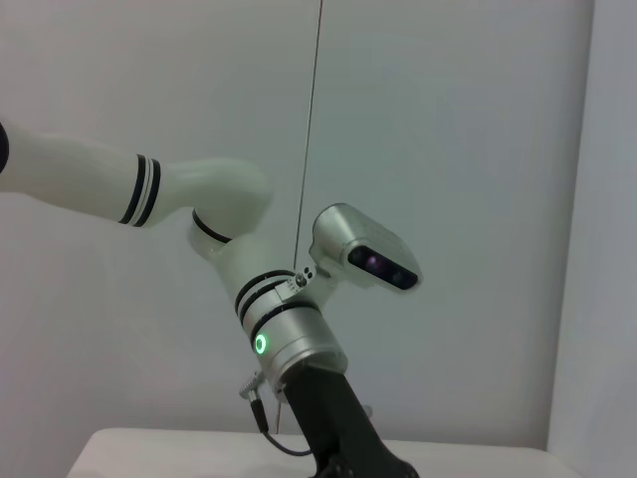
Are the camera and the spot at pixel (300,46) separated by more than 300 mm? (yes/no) yes
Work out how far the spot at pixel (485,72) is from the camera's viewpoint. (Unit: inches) about 29.6 in
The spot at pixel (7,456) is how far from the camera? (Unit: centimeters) about 72.3 cm
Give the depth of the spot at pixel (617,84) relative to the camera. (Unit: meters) about 0.713 m
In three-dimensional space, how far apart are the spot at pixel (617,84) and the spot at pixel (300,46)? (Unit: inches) about 14.8 in
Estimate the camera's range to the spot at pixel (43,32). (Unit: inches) about 27.0 in
